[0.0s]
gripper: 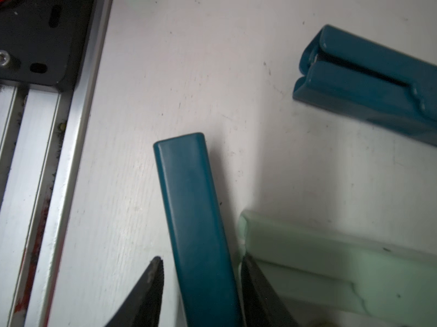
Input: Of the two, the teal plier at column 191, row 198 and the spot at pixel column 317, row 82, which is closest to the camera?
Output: the teal plier at column 191, row 198
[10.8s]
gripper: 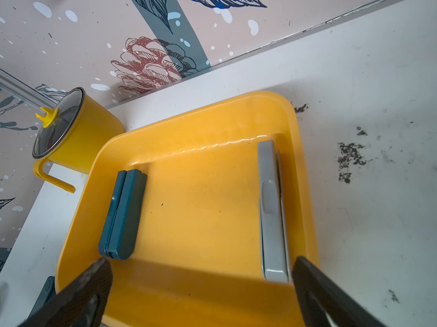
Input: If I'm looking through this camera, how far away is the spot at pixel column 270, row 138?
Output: 26.5 cm
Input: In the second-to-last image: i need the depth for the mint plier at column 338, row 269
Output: 9.7 cm
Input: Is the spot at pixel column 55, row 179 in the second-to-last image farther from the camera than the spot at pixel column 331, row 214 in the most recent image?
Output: no
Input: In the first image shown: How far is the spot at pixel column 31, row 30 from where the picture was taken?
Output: 10.2 cm
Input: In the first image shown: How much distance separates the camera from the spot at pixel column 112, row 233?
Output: 11.0 cm
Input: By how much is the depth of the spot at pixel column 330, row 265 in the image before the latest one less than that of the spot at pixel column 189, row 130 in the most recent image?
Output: 19.7 cm
